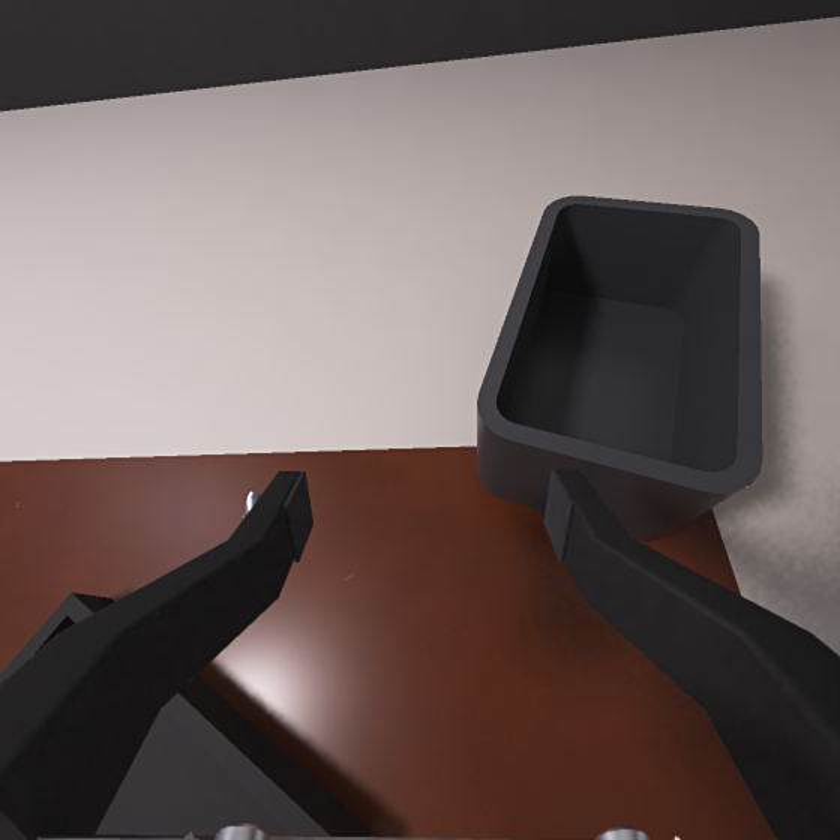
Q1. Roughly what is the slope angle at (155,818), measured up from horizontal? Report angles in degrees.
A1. 0

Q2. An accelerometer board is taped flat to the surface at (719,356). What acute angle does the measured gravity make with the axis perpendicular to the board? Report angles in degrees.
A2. 90

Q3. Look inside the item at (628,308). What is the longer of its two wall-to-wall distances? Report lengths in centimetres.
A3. 15.2

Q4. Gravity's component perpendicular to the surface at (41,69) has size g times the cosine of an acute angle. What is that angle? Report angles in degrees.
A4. 90

